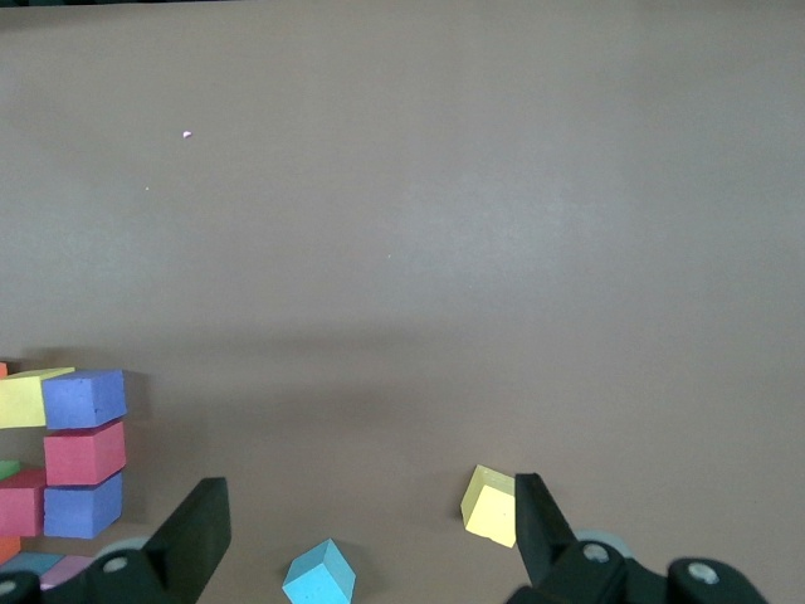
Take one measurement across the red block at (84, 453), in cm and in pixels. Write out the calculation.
Actual span ≈ 6.7 cm
Edges: (82, 429), (88, 485)
Span in pixels = √((88 − 82)² + (485 − 429)²) = 56 px
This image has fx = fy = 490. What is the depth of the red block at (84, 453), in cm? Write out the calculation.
Depth = focal length × actual span ÷ span in pixels = 490 × 6.7 ÷ 56 = 58.6 cm
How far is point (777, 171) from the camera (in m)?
0.583
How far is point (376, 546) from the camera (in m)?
0.629
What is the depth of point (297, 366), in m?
0.617
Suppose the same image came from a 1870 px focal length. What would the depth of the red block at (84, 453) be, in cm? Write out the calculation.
Depth = focal length × actual span ÷ span in pixels = 1870 × 6.7 ÷ 56 = 223.7 cm
